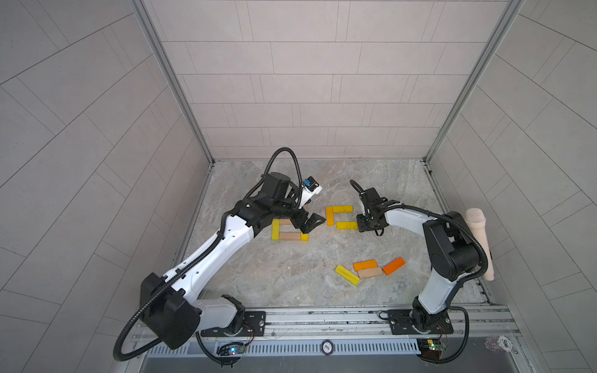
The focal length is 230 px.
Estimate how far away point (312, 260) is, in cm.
88.6
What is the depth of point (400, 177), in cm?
115.4
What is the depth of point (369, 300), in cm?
79.6
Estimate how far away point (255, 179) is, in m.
1.144
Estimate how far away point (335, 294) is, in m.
0.809
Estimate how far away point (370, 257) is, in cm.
89.6
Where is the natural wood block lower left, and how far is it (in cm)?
(284, 236), 94.3 cm
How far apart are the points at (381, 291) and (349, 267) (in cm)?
13.5
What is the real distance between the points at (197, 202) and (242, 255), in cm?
39.6
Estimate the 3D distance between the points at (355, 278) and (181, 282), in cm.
59.4
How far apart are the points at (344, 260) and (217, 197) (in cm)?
64.1
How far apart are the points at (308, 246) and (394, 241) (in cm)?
35.2
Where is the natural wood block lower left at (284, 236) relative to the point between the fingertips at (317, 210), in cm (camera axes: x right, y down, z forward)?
-13.2, 13.3, 20.4
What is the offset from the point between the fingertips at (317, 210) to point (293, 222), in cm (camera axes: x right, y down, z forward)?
-7.4, 2.5, -7.0
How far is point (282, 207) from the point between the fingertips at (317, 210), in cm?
15.6
